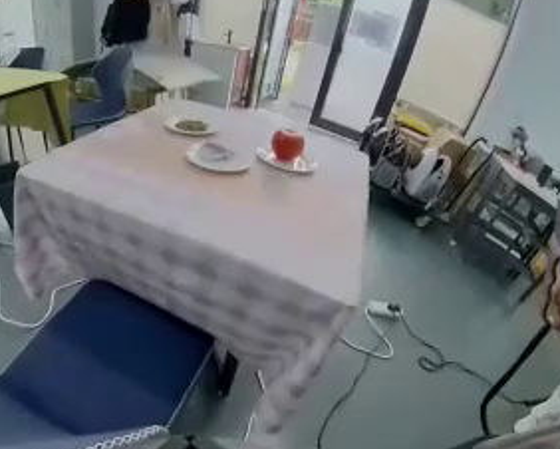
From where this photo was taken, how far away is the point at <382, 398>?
1188 mm
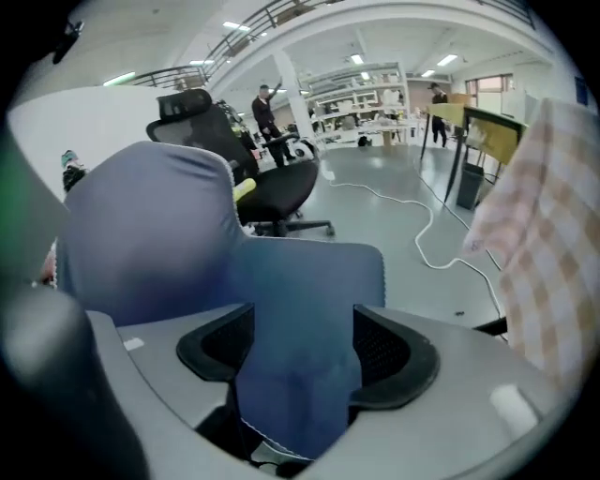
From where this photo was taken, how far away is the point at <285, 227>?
930 mm
